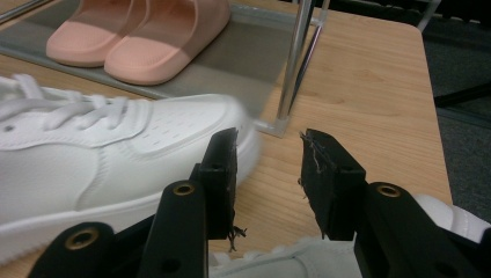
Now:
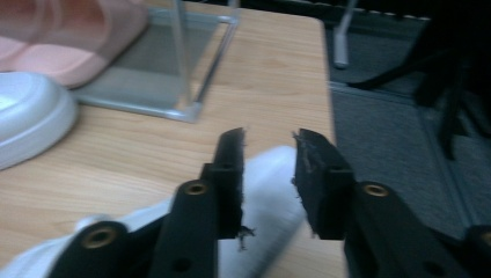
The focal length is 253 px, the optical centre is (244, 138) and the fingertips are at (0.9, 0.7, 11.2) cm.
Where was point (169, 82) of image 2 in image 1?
[253, 87]
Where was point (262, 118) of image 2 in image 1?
[357, 141]
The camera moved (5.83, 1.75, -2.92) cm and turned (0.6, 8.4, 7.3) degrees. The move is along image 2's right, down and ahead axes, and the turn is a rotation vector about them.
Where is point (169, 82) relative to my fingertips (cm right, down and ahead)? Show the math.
Same point in image 1: (253, 87)
Lens distortion: small
Corrected for the turn = (253, 87) rotated by (-0.6, -8.4, -7.3) degrees = (209, 91)
Parallax in x = 209 - 169 = 40 px
Pixels from centre = 209 - 244 = -35 px
Depth = (focal length · move right - pixels from centre · move ahead) / parallax = (253 · 5.83 - (-35) · (-2.92)) / 40 = (1474.99 - 102.2) / 40 = 1372.79 / 40 = 34.3 cm
Right of the camera = (x - centre x) · depth / focal length = (169 - 244) · 34.3 / 253 = -10.2 cm
Down from the camera = (y - centre y) · depth / focal length = (82 - 138) · 34.3 / 253 = -7.6 cm
Offset = (right, down, depth) - fingertips = (-10.2, -7.6, 34.3) - (0.9, 0.7, 11.2) = (-11.1, -8.3, 23.1) cm
Between the fingers? no
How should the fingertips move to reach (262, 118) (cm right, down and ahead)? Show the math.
Same point in image 1: (357, 141)
Lens distortion: small
Corrected for the turn = (357, 141) rotated by (-0.6, -8.4, -7.3) degrees = (315, 132)
Parallax in x = 315 - 262 = 53 px
Pixels from centre = 315 - 244 = 71 px
Depth = (focal length · move right - pixels from centre · move ahead) / parallax = (253 · 5.83 - 71 · (-2.92)) / 53 = (1474.99 - (-207.32)) / 53 = 1682.31 / 53 = 31.7 cm
Right of the camera = (x - centre x) · depth / focal length = (262 - 244) · 31.7 / 253 = 2.3 cm
Down from the camera = (y - centre y) · depth / focal length = (118 - 138) · 31.7 / 253 = -2.5 cm
Offset = (right, down, depth) - fingertips = (2.3, -2.5, 31.7) - (0.9, 0.7, 11.2) = (1.4, -3.2, 20.5) cm
Between the fingers? no
